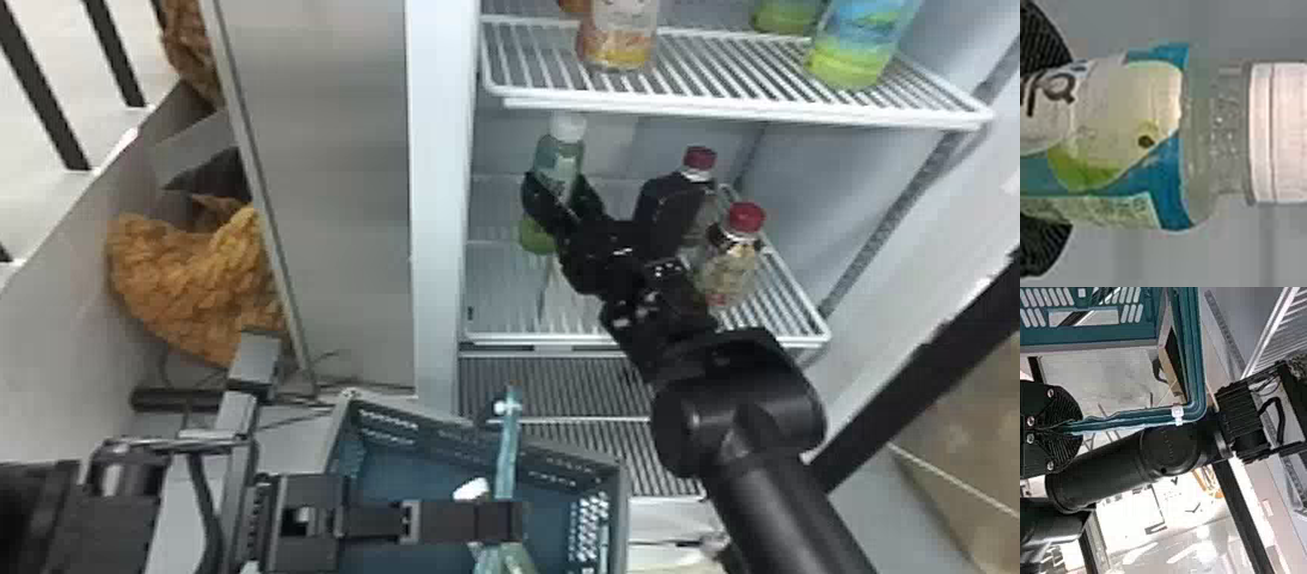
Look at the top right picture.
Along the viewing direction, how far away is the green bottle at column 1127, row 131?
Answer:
14.5 cm.
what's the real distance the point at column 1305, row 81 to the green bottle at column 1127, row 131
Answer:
5.0 cm.
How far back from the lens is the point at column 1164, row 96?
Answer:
14.3 cm.
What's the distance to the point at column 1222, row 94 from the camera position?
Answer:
15.3 cm.
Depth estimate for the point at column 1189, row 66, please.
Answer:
14.8 cm.
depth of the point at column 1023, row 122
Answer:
15.2 cm.
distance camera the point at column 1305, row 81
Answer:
14.7 cm.
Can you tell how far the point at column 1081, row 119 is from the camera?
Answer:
14.8 cm.
